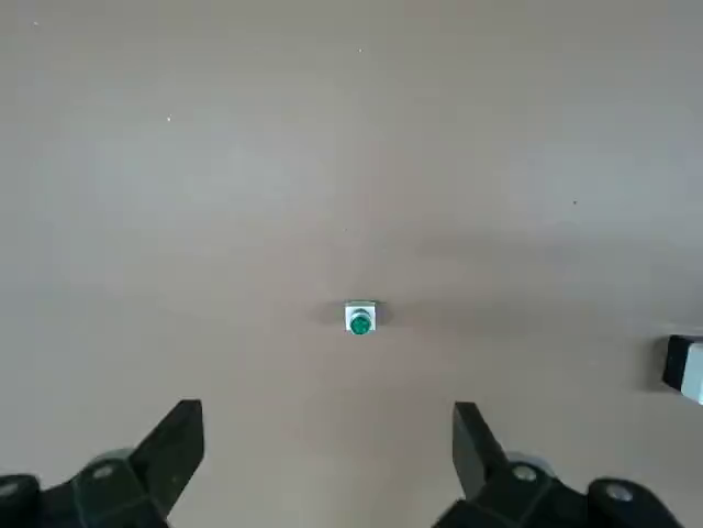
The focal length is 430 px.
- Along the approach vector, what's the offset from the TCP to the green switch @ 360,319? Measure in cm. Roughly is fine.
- 37 cm ahead.
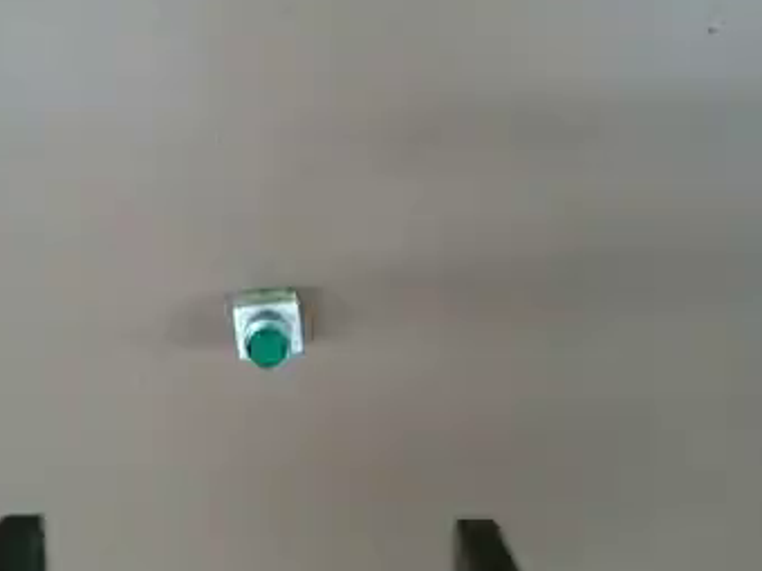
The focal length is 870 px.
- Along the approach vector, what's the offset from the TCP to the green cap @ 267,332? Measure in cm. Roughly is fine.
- 33 cm ahead.
